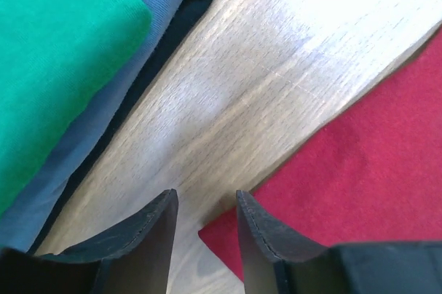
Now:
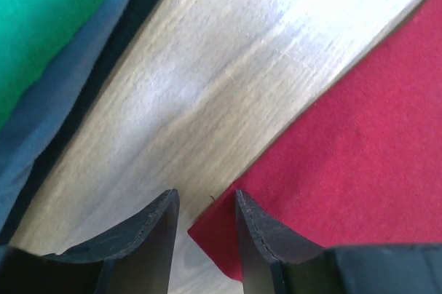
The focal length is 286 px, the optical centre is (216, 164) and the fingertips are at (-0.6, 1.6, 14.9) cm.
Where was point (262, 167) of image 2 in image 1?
[273, 185]
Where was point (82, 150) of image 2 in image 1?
[110, 164]
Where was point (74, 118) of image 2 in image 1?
[105, 138]
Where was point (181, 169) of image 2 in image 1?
[198, 185]
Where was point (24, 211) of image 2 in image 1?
[56, 217]
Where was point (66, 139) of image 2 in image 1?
[97, 156]
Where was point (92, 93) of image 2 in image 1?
[123, 116]
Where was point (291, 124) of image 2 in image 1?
[301, 145]
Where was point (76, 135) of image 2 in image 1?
[105, 152]
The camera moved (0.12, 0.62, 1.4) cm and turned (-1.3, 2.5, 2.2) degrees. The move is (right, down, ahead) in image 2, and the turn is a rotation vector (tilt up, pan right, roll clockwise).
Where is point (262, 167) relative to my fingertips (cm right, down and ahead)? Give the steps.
Match in image 1: (273, 185)
Lens distortion: small
Corrected for the turn = (273, 185) rotated by (1.3, -2.5, -2.2) degrees = (261, 176)
Shift in y = 176 - 167 = 9 px, too small to triangulate
Estimated depth: about 14.7 cm
Right of the camera = (x - centre x) * depth / focal length = (262 - 216) * 14.7 / 286 = 2.4 cm
Down from the camera = (y - centre y) * depth / focal length = (167 - 164) * 14.7 / 286 = 0.2 cm
From the fingertips = (right, down, depth) - fingertips = (2.4, 0.2, 14.7) - (-0.6, 1.6, 14.9) = (3.0, -1.4, -0.2) cm
Between the fingers? maybe
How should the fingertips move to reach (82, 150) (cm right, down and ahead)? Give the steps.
Match in image 1: (110, 164)
Lens distortion: small
Corrected for the turn = (110, 164) rotated by (1.3, -2.5, -2.2) degrees = (96, 162)
Shift in x = 96 - 82 = 14 px
Pixels from centre = 96 - 216 = -120 px
Depth = (focal length * move right - pixels from centre * move ahead) / shift = (286 * 0.12 - (-120) * 1.4) / 14 = (34.32 - (-168)) / 14 = 202.32 / 14 = 14.5 cm
Right of the camera = (x - centre x) * depth / focal length = (82 - 216) * 14.5 / 286 = -6.8 cm
Down from the camera = (y - centre y) * depth / focal length = (150 - 164) * 14.5 / 286 = -0.7 cm
From the fingertips = (right, down, depth) - fingertips = (-6.8, -0.7, 14.5) - (-0.6, 1.6, 14.9) = (-6.2, -2.3, -0.4) cm
Between the fingers? no
